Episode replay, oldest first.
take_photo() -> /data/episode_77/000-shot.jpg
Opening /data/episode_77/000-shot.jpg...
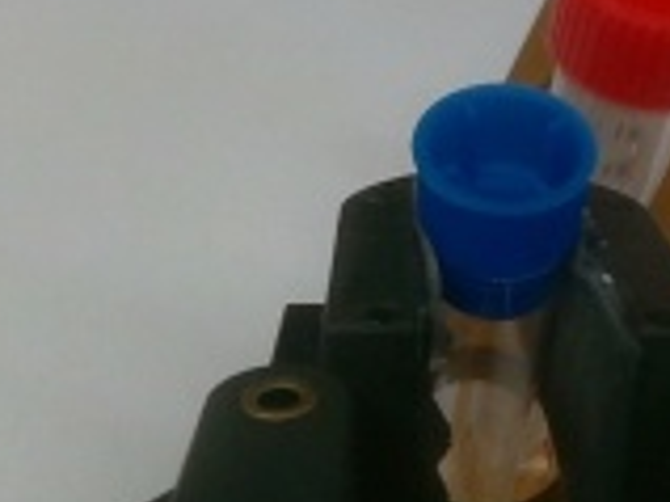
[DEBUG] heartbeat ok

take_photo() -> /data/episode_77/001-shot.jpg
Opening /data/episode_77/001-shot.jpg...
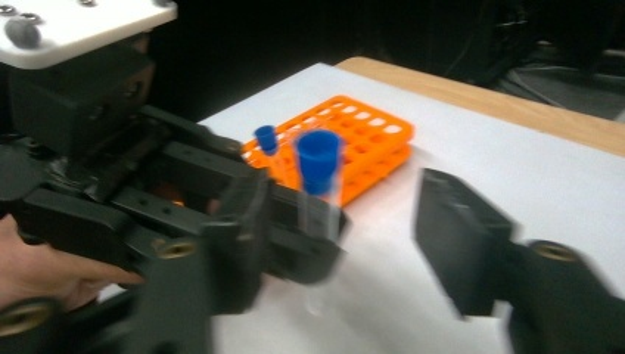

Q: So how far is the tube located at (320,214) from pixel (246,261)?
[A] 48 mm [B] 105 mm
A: A
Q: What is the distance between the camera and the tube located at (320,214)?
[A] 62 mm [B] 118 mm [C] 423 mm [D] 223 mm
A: B
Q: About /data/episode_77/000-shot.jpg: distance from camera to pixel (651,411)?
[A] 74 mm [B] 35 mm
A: A
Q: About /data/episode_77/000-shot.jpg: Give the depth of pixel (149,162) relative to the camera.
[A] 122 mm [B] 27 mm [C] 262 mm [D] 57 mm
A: C
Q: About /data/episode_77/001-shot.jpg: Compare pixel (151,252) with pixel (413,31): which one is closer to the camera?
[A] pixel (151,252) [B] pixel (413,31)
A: A
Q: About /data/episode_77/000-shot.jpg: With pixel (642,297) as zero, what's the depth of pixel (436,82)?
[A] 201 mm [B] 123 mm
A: A
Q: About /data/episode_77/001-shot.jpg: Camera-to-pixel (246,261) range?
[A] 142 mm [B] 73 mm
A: B
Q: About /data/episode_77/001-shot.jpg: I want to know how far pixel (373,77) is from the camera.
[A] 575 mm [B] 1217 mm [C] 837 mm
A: A
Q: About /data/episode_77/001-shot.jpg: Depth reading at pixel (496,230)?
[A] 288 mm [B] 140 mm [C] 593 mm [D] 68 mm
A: D
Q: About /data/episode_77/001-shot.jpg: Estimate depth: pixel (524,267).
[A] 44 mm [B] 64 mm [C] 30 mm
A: B
